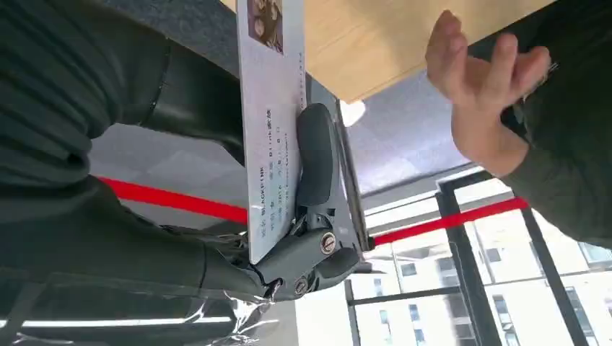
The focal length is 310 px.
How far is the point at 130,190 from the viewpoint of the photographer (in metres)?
0.79

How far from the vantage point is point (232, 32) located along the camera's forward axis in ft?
4.50

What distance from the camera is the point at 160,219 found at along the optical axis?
11.966ft

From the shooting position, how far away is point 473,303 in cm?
293.2

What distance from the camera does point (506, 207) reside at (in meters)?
1.25

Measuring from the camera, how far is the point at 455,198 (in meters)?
3.40
